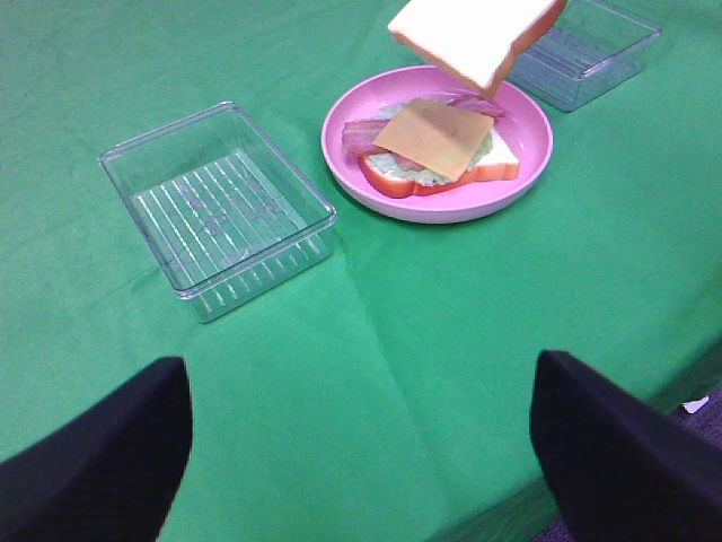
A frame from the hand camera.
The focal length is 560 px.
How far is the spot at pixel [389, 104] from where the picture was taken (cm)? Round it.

About 58 cm.

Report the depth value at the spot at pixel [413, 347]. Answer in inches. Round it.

About 16 in.

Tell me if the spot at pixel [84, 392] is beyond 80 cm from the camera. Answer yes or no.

No.

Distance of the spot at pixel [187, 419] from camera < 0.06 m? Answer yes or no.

No.

